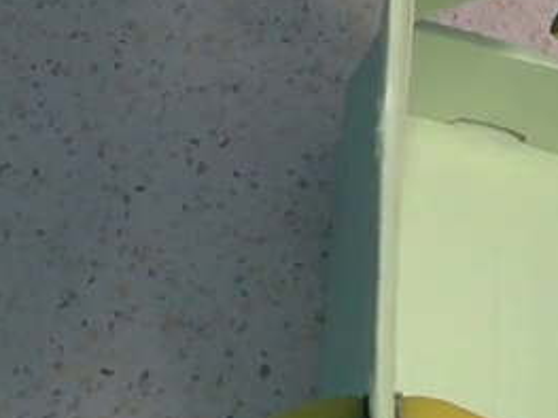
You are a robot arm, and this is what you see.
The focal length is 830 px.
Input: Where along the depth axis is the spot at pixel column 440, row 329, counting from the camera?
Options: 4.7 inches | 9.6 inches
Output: 9.6 inches
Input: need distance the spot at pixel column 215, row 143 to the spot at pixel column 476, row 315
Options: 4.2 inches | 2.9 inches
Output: 4.2 inches
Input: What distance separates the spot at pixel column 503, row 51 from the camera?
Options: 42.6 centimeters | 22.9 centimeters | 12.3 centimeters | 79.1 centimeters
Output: 22.9 centimeters
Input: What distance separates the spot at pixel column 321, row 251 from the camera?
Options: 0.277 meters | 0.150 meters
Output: 0.277 meters
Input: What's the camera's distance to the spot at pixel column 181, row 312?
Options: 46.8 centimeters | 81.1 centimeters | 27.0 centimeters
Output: 27.0 centimeters
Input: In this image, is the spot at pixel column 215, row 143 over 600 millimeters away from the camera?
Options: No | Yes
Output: No
